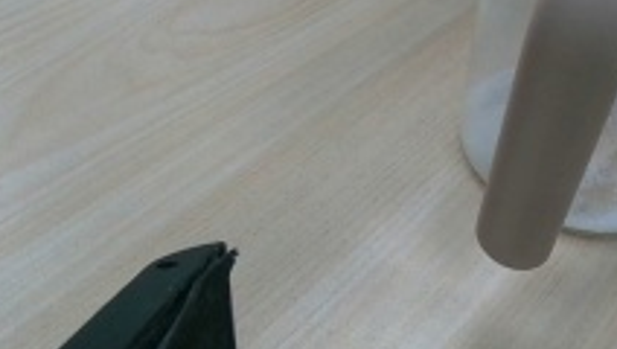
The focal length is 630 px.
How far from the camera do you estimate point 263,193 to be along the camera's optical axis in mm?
186

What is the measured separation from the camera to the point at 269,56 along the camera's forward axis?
0.23m

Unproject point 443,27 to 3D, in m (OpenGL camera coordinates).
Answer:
(0.052, 0.055, -0.240)

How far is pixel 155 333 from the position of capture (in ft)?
0.25

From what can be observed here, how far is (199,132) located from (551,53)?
0.411ft

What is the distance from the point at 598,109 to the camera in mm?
105

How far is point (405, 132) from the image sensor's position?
0.659 ft

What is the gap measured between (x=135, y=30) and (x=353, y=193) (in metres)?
0.11

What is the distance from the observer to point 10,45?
0.780ft

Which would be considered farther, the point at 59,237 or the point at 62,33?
the point at 62,33

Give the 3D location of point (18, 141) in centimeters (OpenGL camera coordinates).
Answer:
(-8.4, 0.9, -20.4)

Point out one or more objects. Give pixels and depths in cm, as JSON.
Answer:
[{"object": "beige handle", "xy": [542, 120], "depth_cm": 11.0}]

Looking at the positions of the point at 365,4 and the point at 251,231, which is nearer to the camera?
the point at 251,231

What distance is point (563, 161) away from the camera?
0.373 feet

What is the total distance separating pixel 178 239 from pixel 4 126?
0.07 m

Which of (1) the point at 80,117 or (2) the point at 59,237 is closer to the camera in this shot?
(2) the point at 59,237

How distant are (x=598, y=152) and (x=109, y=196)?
13.2 centimetres

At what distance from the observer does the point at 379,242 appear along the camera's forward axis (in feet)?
0.56
